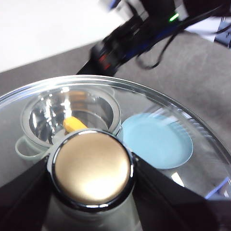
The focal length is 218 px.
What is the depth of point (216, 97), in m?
0.740
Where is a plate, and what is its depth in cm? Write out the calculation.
Pixel: (157, 139)
Endpoints: (128, 118), (187, 160)
Size in the image = sqrt((187 - 128)**2 + (160 - 118)**2) = 72 px
Real size ~ 19.9 cm
Distance = focal length * real size / size in the image = 218 * 19.9 / 72 = 60.3 cm
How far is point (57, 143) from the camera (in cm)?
10.9
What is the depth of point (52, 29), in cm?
90.6
